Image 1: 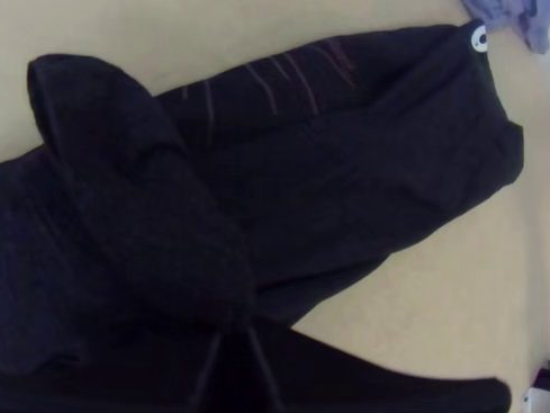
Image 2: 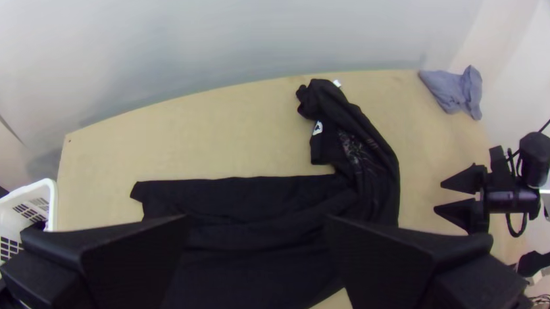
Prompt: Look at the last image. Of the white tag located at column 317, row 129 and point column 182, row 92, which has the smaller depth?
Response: The white tag located at column 317, row 129.

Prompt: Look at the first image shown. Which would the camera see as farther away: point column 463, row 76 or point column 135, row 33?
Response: Point column 463, row 76.

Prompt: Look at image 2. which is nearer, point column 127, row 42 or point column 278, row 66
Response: Point column 127, row 42.

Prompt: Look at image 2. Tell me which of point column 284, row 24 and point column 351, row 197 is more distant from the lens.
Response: Point column 284, row 24.

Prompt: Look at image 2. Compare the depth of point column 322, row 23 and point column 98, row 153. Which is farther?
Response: Point column 322, row 23.

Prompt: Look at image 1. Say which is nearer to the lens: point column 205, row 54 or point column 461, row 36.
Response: Point column 205, row 54.

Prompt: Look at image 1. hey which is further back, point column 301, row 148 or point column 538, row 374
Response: Point column 538, row 374.

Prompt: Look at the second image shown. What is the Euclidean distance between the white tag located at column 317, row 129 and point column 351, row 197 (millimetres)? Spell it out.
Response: One hundred forty millimetres.

